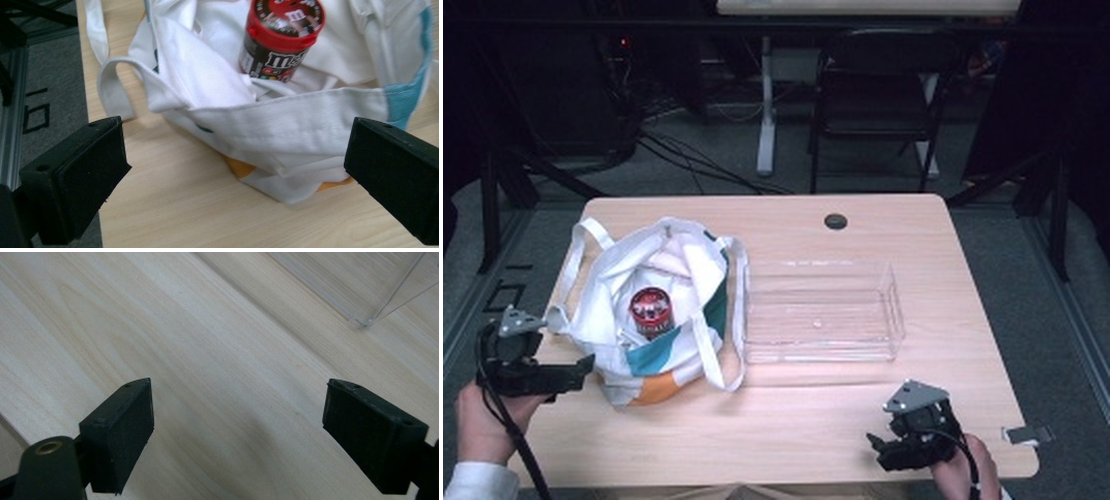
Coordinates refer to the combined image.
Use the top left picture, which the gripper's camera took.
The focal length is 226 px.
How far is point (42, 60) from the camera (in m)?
1.09
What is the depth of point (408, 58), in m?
0.14
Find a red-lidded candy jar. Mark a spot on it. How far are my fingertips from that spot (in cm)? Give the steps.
Where the fingertips would meet: pixel (239, 128), depth ≈ 11.2 cm
Red-lidded candy jar: pixel (280, 35), depth ≈ 17.9 cm
Forward = object depth - fingertip depth = 17.9 - 11.2 = 6.7 cm
Right of the fingertips ≈ 3.8 cm
Down from the fingertips ≈ -7.3 cm
Distance = √(forward² + right² + down²) = √(6.7² + 3.8² + (-7.3)²) = 10.6 cm
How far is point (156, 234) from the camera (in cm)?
20.0
